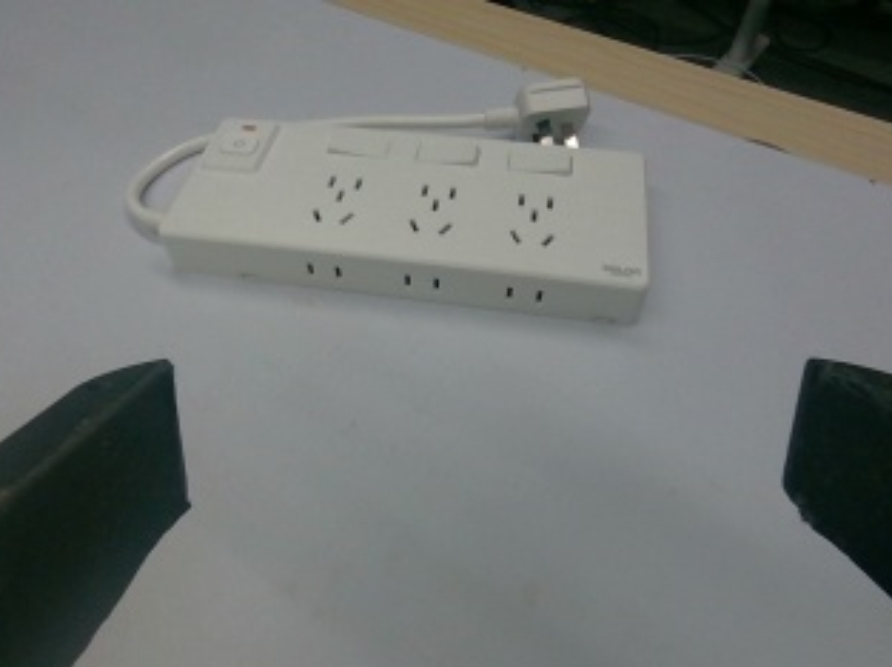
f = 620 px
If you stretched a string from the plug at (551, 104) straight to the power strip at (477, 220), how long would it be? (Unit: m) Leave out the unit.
0.084
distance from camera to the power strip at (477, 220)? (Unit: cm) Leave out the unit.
26.9
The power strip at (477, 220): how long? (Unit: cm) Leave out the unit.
20.9
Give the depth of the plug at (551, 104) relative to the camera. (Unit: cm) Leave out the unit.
30.5
